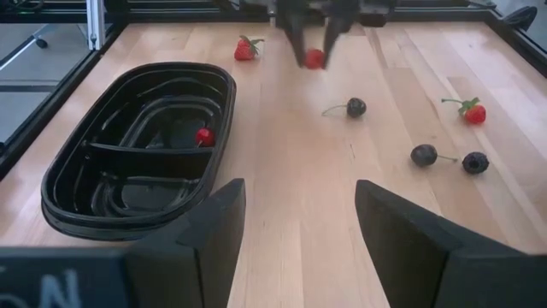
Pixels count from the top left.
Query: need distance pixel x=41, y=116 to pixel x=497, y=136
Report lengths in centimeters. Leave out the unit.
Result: 59.8
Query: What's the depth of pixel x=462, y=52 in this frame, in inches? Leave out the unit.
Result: 18.7
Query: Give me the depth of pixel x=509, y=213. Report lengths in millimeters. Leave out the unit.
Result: 273
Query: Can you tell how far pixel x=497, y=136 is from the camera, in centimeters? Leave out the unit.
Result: 34.3
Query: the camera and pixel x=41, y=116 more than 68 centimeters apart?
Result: no
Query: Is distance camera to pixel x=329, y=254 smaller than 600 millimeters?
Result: yes
